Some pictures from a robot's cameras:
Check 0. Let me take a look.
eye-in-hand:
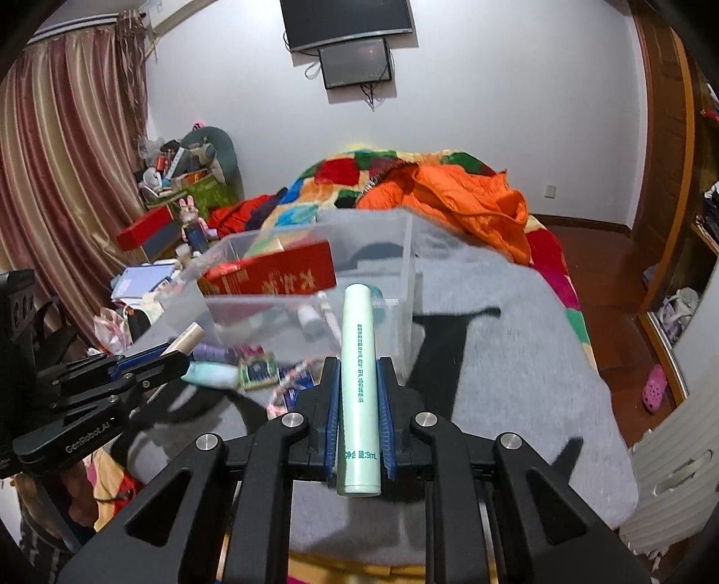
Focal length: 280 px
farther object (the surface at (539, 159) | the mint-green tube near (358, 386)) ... the surface at (539, 159)
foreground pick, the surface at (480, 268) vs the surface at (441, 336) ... the surface at (441, 336)
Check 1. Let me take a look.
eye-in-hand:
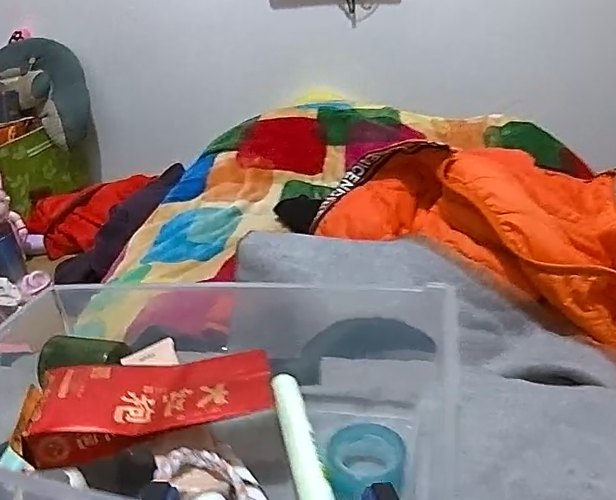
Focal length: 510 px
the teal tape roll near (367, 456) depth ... 219 millimeters
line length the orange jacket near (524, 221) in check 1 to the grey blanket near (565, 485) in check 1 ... 282 millimeters
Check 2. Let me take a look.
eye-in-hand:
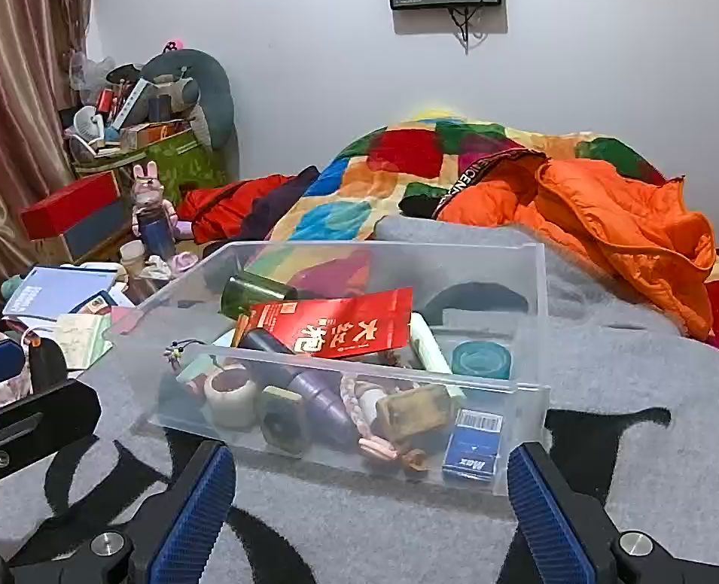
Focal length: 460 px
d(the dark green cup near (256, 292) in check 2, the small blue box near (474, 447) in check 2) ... 219 millimeters
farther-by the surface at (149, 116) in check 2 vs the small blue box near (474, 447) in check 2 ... 1555 millimeters
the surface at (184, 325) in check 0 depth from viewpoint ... 252 millimeters
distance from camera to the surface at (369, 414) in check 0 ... 92 millimeters
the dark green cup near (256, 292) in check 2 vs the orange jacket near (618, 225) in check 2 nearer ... the dark green cup
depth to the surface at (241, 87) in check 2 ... 1858 millimeters
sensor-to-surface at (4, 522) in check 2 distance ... 201 millimeters
